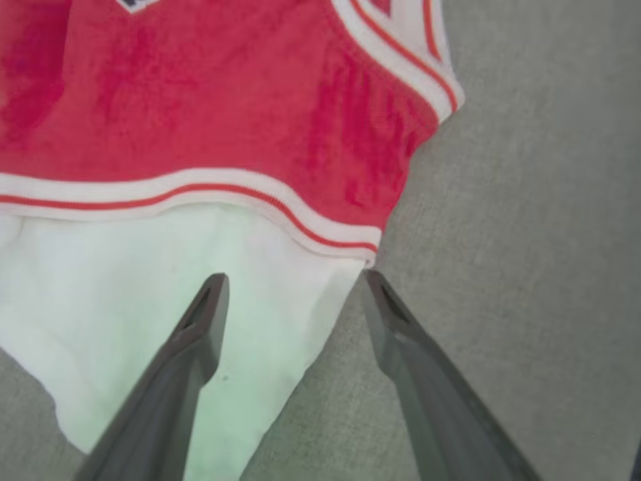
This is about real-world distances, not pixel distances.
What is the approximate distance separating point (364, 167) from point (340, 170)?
10mm

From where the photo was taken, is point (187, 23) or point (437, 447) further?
point (187, 23)

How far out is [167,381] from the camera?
66 millimetres

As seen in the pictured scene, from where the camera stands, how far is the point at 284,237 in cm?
13.9

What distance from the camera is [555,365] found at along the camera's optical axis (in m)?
0.146

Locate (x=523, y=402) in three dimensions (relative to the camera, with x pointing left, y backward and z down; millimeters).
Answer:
(-84, -142, 67)

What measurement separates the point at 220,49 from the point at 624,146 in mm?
203

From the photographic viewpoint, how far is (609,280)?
15.4 centimetres

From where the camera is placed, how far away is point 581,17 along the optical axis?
0.172 metres

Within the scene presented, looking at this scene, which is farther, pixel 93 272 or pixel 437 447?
pixel 93 272

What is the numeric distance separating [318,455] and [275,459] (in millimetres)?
17

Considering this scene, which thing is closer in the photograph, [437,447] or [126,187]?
[437,447]

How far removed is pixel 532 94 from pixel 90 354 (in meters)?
0.229

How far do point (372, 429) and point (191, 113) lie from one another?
15.7 cm

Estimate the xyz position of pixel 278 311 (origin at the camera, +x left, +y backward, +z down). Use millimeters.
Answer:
(17, -133, 29)

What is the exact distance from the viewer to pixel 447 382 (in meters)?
0.068

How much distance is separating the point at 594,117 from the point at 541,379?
0.127 m

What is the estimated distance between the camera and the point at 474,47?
163mm

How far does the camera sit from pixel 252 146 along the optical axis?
0.143 metres

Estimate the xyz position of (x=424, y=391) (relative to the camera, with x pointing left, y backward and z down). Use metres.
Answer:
(-0.021, -0.069, 0.031)

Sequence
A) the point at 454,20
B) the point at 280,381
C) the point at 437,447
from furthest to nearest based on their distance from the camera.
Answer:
the point at 454,20
the point at 280,381
the point at 437,447

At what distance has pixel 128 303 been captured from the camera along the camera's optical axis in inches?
5.12

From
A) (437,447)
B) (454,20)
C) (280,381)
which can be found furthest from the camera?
(454,20)
